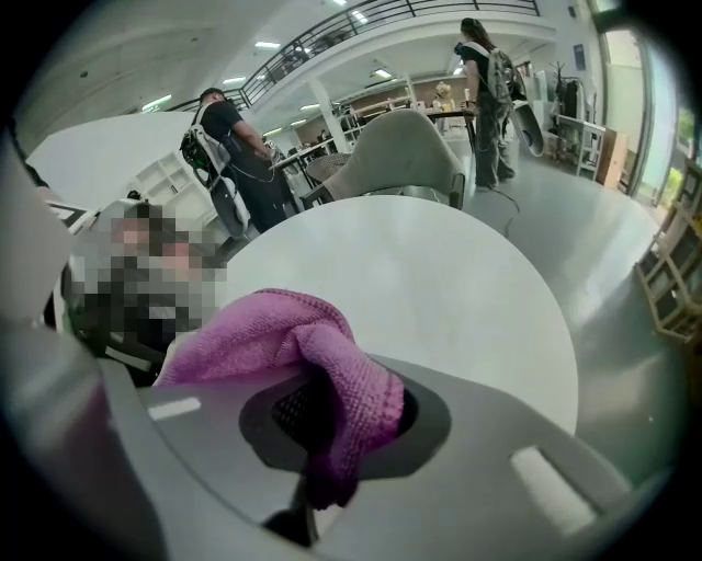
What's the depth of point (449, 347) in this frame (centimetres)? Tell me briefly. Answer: Maybe 10.3 cm.
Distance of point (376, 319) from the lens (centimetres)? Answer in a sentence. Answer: It's about 13.9 cm away.
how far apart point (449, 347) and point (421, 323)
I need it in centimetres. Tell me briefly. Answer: Estimated: 2.8 cm.
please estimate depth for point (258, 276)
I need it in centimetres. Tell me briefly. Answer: Looks like 24.6 cm.
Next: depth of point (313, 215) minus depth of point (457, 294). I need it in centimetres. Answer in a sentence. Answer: Depth difference is 19.1 cm.
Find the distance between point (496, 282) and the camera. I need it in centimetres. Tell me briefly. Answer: 11.6 cm, roughly.
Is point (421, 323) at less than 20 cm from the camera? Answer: yes
